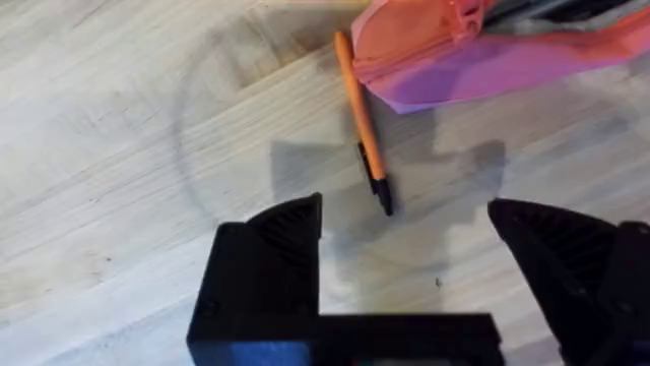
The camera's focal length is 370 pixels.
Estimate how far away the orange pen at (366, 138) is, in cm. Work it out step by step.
Physical size: about 14.6 cm
Endpoints: (337, 33), (387, 215)
Size in the image = sqrt((387 - 337)^2 + (215 - 33)^2) = 189 px
Depth = focal length * physical size / size in the image = 370 * 14.6 / 189 = 28.6 cm
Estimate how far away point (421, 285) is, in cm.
32.9
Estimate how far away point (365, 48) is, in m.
0.241
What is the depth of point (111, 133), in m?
0.294
